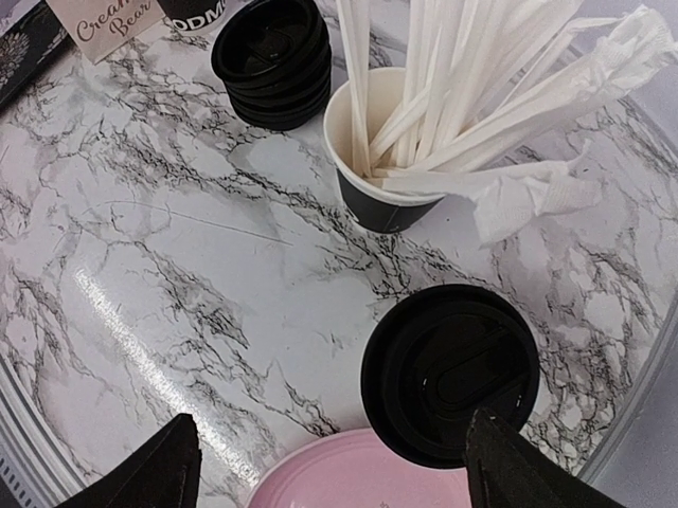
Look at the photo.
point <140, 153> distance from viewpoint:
309 millimetres
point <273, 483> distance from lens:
233 millimetres
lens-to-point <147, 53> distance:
342 millimetres
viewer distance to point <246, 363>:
265 millimetres
